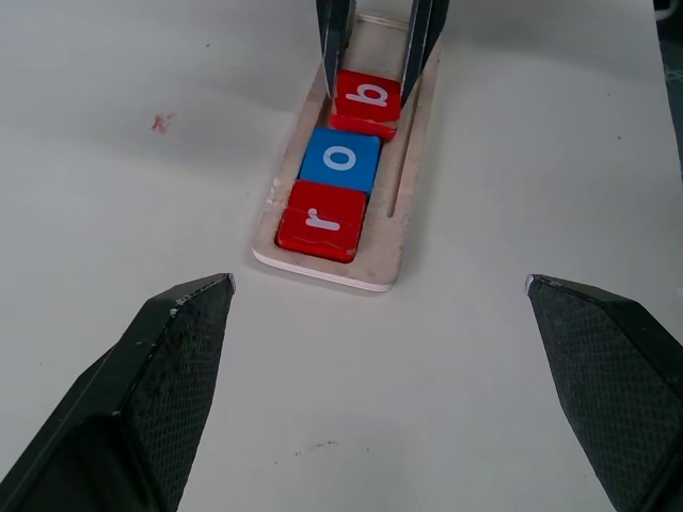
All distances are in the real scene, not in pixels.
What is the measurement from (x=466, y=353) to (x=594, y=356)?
8.2 cm

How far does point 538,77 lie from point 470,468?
203 millimetres

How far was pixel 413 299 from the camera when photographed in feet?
0.542

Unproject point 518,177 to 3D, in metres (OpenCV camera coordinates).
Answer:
(0.083, -0.038, 0.197)

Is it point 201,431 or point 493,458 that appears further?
point 493,458

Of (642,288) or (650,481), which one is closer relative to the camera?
(650,481)

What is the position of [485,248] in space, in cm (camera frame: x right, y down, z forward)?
(6.0, -0.4, 17.8)

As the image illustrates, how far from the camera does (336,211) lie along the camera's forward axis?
0.558 ft

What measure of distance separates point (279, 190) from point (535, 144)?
0.128m

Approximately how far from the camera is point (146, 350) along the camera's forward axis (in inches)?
2.52

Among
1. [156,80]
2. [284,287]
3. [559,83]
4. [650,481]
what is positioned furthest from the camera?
[559,83]

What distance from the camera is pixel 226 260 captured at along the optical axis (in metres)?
0.164

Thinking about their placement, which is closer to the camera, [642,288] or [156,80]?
[642,288]

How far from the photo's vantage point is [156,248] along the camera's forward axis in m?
0.164

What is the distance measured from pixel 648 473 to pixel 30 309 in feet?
0.589

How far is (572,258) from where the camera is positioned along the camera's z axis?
179 millimetres

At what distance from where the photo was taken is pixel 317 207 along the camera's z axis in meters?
0.170

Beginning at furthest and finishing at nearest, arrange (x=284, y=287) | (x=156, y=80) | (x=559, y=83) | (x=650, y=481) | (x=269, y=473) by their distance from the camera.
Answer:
(x=559, y=83)
(x=156, y=80)
(x=284, y=287)
(x=269, y=473)
(x=650, y=481)

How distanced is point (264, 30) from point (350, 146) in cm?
9.4

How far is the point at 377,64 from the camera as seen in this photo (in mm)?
217

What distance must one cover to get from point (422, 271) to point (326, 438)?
73 millimetres

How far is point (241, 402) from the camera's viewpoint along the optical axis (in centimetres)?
14.1

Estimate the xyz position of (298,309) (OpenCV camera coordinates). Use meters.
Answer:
(-0.016, 0.019, 0.158)
